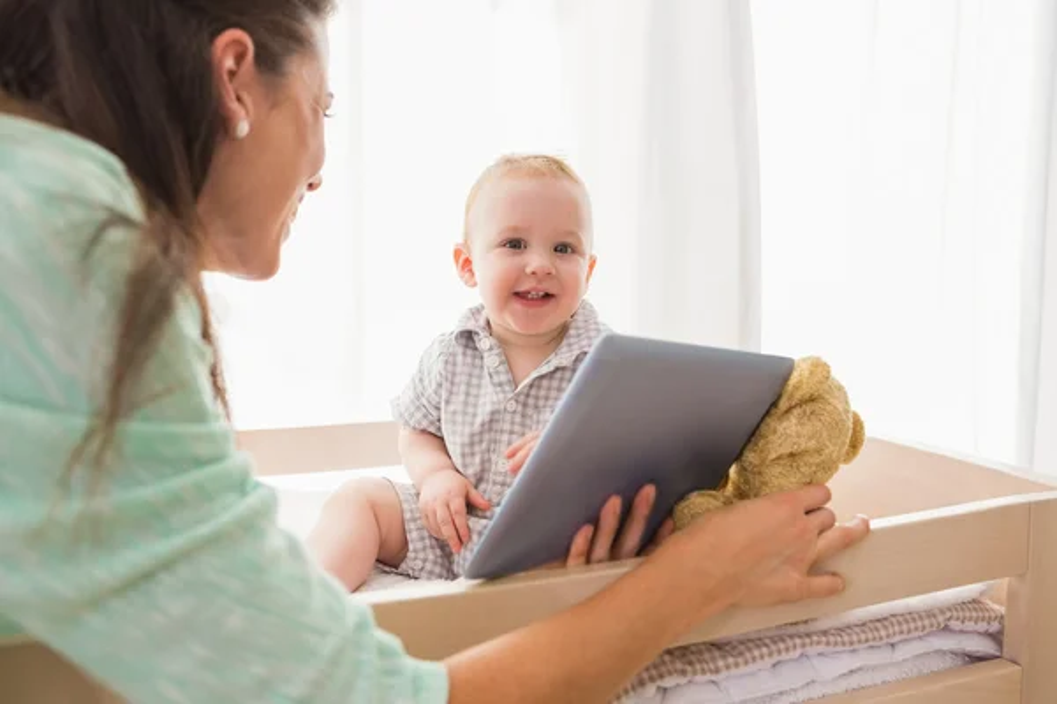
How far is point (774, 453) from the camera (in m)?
0.909
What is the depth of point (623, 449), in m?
0.806
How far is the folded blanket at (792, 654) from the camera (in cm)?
92.4
